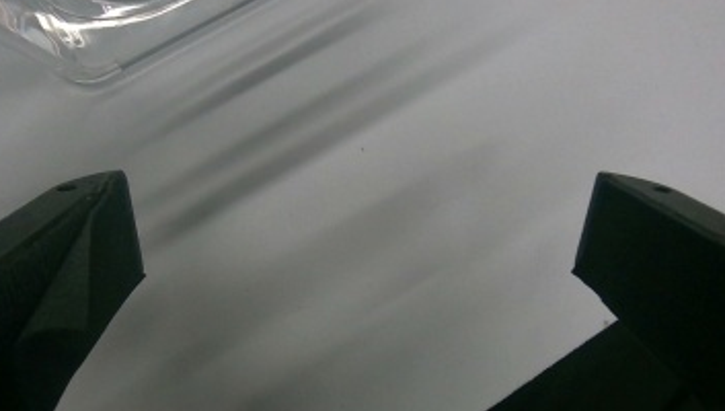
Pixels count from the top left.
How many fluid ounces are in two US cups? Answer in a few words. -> 16 US fluid ounces
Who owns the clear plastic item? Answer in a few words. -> Can't tell from the photo.
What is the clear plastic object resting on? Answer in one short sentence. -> It is resting on a pale, smooth surface.
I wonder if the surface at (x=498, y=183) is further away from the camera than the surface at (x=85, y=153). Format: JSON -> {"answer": true}
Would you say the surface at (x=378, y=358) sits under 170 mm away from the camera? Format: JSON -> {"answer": true}
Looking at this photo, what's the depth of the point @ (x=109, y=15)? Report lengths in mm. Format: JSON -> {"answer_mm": 99}
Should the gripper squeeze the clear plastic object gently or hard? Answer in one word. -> Gently
